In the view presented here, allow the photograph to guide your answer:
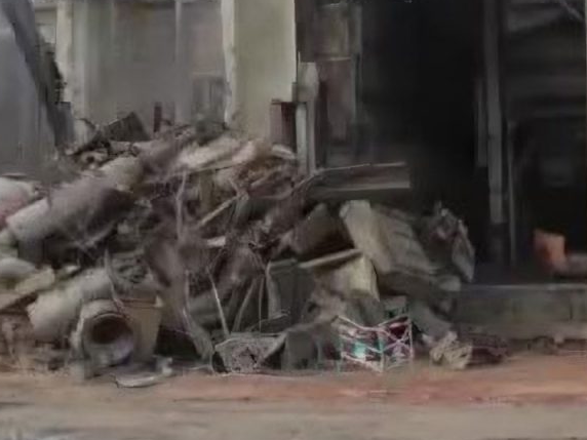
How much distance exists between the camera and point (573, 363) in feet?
76.2

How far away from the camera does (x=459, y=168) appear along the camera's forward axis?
36611mm

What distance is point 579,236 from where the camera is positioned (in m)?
36.6

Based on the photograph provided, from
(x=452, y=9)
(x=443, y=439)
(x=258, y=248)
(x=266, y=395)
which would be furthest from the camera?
(x=452, y=9)

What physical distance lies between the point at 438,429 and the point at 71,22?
24026mm

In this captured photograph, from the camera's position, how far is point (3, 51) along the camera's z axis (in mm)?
34422

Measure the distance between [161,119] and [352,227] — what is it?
1133 cm

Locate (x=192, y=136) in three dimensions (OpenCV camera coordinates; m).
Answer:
(-2.07, -1.70, 28.40)

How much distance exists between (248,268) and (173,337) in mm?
1760

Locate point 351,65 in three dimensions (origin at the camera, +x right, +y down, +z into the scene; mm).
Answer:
(1271, -3405, 30595)

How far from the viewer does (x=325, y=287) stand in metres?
23.9

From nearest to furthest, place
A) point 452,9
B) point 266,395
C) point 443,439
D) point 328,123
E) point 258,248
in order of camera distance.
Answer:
point 443,439 < point 266,395 < point 258,248 < point 328,123 < point 452,9

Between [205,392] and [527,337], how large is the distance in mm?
8087

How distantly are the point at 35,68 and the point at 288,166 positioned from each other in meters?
6.23

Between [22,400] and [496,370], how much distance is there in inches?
298

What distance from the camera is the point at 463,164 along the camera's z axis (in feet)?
121

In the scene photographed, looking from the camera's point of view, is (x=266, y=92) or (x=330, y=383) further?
(x=266, y=92)

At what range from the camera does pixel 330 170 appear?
1054 inches

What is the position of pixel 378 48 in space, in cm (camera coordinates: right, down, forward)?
(204, -413, 3355)

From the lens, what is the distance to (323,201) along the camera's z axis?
2611cm

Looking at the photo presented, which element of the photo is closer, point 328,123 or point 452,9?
point 328,123

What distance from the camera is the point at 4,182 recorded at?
2578 centimetres
